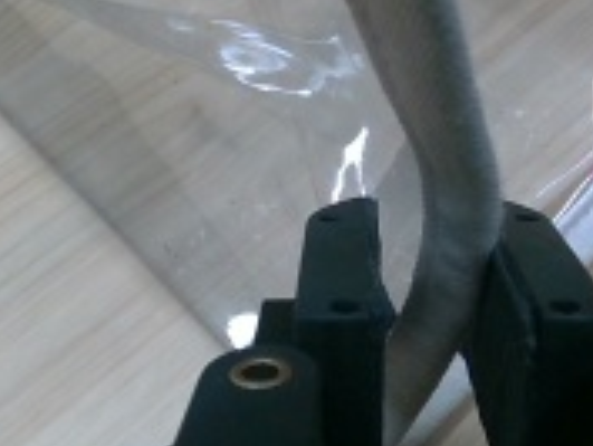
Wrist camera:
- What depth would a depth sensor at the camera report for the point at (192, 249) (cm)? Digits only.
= 15.9
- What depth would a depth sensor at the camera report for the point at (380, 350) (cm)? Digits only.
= 8.0
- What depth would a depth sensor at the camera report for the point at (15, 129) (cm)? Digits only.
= 19.1
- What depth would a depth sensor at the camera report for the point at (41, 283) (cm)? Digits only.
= 16.4
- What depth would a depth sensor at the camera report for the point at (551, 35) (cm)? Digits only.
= 16.7
